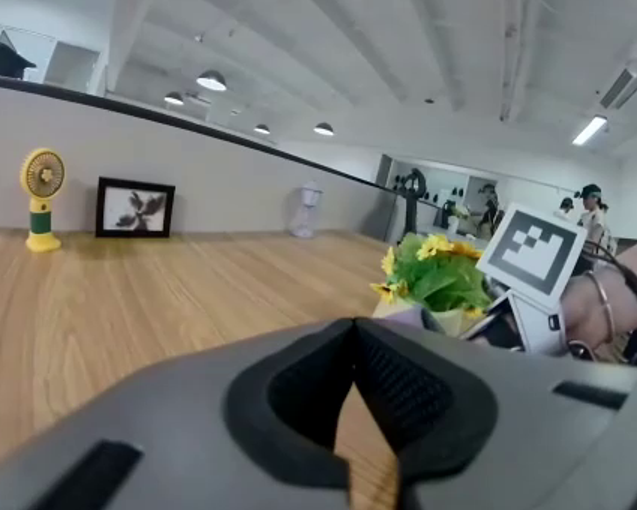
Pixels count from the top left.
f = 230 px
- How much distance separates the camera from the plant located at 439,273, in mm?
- 230 millimetres, roughly.
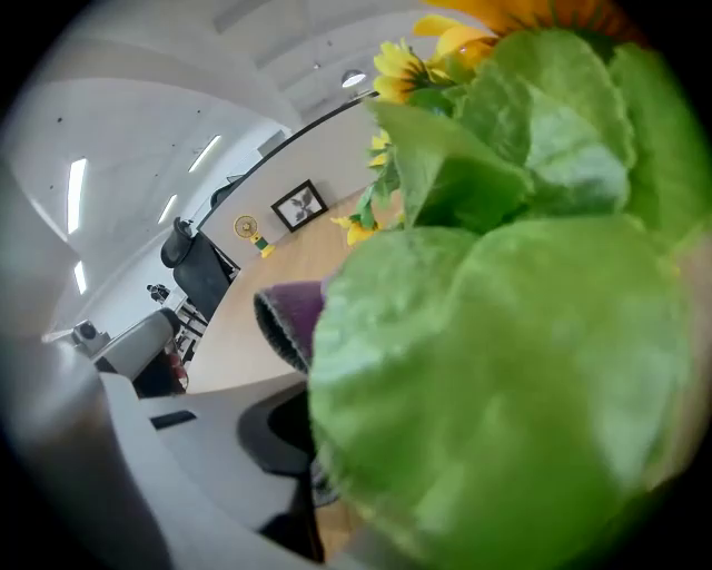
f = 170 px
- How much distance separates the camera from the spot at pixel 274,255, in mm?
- 468 millimetres, roughly.
